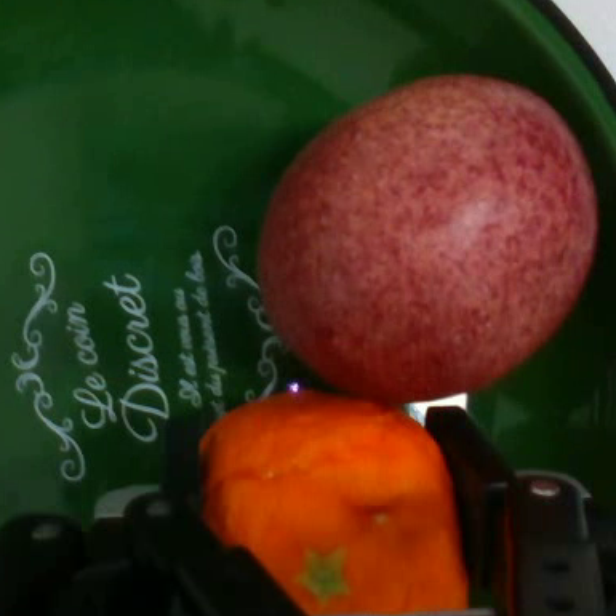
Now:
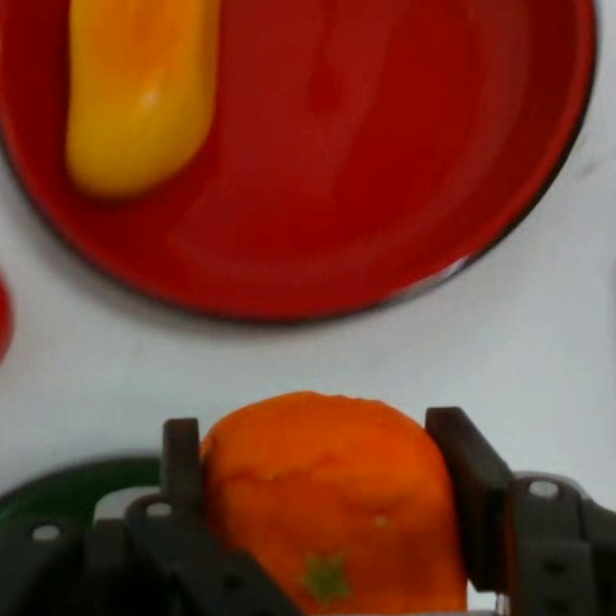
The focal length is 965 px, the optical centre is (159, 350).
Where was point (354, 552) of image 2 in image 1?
moved
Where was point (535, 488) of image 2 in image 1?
on the gripper
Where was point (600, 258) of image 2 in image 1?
out of view
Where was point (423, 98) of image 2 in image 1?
out of view
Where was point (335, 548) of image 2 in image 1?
moved
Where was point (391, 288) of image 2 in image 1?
out of view
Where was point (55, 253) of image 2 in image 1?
out of view
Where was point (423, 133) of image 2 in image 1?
out of view
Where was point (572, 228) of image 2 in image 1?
out of view
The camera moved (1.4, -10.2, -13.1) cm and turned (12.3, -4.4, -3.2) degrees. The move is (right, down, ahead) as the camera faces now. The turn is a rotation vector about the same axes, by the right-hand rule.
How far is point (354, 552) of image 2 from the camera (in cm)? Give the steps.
In image 1: it moved, so can't triangulate
Depth ≈ 15.8 cm
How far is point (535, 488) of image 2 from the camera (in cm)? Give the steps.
In image 1: it moves with the camera, so can't triangulate
Depth ≈ 14.6 cm
